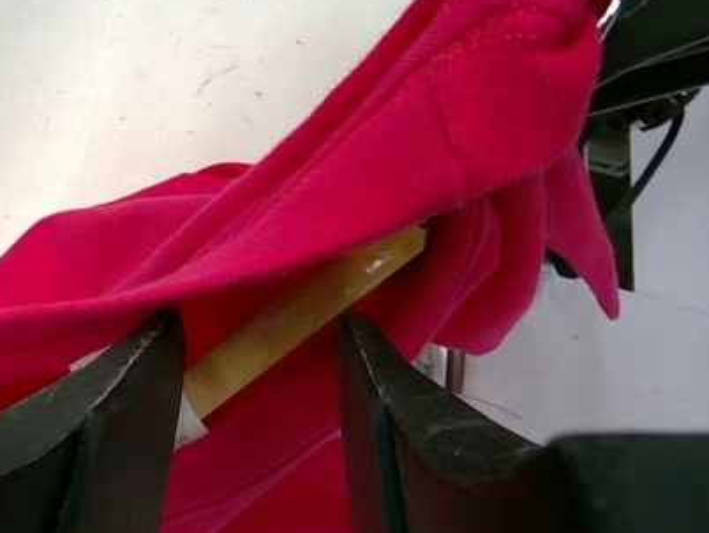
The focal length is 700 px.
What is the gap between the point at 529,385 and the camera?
44.5 centimetres

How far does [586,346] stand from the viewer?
1.529 ft

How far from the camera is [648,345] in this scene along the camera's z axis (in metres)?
0.48

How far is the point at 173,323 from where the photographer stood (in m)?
0.14

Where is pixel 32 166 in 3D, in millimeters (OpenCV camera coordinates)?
(-194, -60, 398)

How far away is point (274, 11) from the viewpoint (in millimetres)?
475

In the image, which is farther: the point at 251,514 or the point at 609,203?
the point at 609,203

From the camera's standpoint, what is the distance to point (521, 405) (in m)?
0.44

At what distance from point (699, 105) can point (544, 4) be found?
0.54 m

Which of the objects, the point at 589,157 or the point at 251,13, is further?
the point at 589,157

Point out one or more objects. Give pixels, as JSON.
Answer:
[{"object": "hanger", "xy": [297, 315]}]

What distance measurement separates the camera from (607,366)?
46.6 centimetres

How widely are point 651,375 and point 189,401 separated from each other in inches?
15.89

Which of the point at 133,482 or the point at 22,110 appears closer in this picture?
the point at 133,482

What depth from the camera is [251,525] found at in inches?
13.48

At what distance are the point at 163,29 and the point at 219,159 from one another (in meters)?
0.10

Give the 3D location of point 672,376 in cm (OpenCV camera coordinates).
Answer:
(20.8, 7.2, 47.9)

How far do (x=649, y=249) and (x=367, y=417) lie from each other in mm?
465
